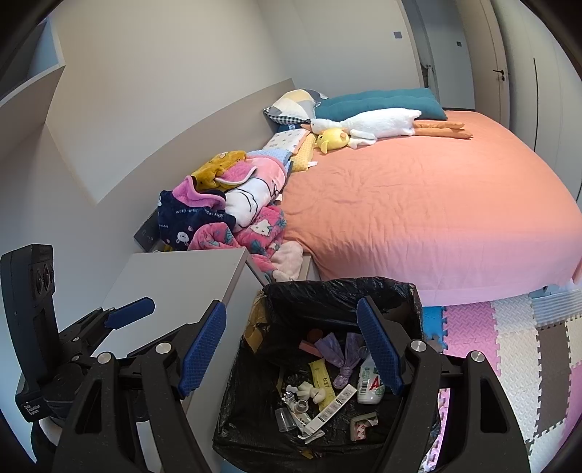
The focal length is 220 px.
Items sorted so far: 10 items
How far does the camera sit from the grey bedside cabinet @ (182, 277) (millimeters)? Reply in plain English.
The depth is 440 mm.
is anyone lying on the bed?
No, nobody is on the bed.
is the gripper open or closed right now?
open
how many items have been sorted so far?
10 items
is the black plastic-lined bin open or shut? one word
open
